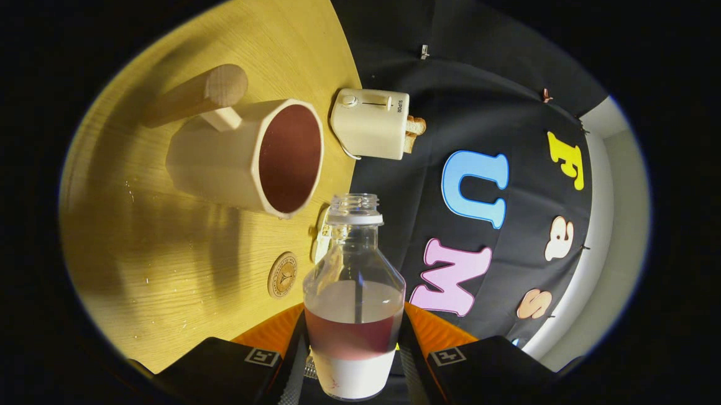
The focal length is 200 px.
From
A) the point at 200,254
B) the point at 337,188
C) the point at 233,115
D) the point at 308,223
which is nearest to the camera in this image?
the point at 233,115

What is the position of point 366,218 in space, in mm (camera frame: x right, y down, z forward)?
(3, 9, 104)

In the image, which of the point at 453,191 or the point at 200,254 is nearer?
the point at 200,254

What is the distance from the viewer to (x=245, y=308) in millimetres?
188

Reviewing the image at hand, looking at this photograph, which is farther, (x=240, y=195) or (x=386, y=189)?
(x=386, y=189)

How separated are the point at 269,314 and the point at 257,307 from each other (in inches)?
1.67

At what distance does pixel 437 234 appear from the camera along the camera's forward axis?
72.9 centimetres

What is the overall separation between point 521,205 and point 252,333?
99.1cm

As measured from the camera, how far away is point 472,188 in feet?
2.39

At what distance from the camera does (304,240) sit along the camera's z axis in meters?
0.36

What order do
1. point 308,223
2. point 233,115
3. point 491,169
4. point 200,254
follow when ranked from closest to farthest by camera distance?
point 233,115, point 200,254, point 308,223, point 491,169

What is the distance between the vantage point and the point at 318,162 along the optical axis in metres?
0.15

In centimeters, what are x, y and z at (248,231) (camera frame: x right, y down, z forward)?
(-13.1, 3.6, 21.1)

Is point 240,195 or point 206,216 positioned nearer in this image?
point 240,195

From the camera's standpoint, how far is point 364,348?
8.3cm

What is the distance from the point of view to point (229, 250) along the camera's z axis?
17.7 cm

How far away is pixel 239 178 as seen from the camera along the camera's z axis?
0.08 metres

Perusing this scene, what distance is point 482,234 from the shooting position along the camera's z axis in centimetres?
70.7

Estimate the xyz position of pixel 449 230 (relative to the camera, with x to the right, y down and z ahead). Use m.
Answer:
(0.341, 0.117, 0.725)

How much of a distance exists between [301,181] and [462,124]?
2.832 feet

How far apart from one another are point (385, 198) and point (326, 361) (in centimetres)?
69.9

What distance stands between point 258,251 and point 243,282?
50mm

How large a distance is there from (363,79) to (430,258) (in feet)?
3.22
